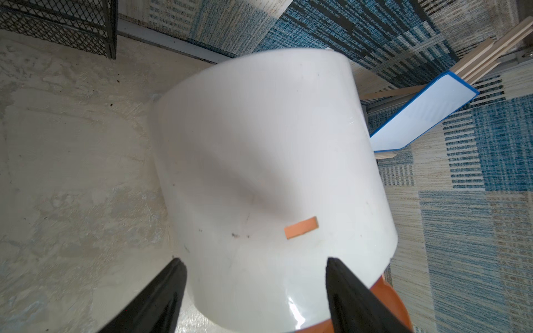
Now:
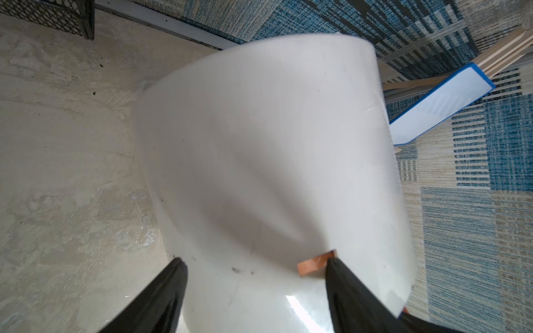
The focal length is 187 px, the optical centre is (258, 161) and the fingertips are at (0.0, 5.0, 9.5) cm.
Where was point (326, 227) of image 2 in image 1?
[307, 201]
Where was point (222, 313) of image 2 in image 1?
[223, 277]
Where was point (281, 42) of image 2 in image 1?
[266, 55]
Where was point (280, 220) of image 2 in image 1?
[269, 191]
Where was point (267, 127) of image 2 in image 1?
[257, 118]
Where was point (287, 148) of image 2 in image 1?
[273, 135]
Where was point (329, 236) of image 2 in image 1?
[310, 207]
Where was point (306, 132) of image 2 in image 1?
[287, 122]
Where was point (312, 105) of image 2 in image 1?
[292, 101]
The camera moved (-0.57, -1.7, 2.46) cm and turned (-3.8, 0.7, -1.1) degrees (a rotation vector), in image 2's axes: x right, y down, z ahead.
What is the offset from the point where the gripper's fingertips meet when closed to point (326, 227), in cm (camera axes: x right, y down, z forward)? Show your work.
Match in image 1: (307, 201)
Lens distortion: small
With the camera's turn undone = (307, 201) rotated by (3.8, -0.7, 1.1) degrees = (303, 189)
Disparity in y = 189 - 227 = -38 px
Pixels from centre = 189 - 161 = 28 px
Depth = (focal length * move down - pixels from centre * move ahead) / disparity = (187 * (-1.7) - 28 * 2.46) / (-38) = (-317.9 - 68.88) / (-38) = -386.78 / (-38) = 10.2 cm
Right of the camera ~ 3.8 cm
Down from the camera ~ 3.4 cm
From the fingertips = (right, down, depth) - fingertips = (3.8, 3.4, 10.2) - (0.0, 5.0, 9.5) = (3.8, -1.6, 0.7) cm
If I closed now, would that point be between the fingertips? maybe
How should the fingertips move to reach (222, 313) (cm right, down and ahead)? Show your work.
Match in image 1: (223, 277)
Lens distortion: small
With the camera's turn undone = (223, 277) rotated by (3.8, -0.7, 1.1) degrees = (220, 260)
Disparity in y = 260 - 313 = -53 px
Pixels from centre = 260 - 161 = 99 px
Depth = (focal length * move down - pixels from centre * move ahead) / disparity = (187 * (-1.7) - 99 * 2.46) / (-53) = (-317.9 - 243.54) / (-53) = -561.44 / (-53) = 10.6 cm
Right of the camera ~ -2.0 cm
Down from the camera ~ 8.1 cm
From the fingertips = (right, down, depth) - fingertips = (-2.0, 8.1, 10.6) - (0.0, 5.0, 9.5) = (-2.0, 3.1, 1.1) cm
If I closed now, would that point be between the fingertips? no
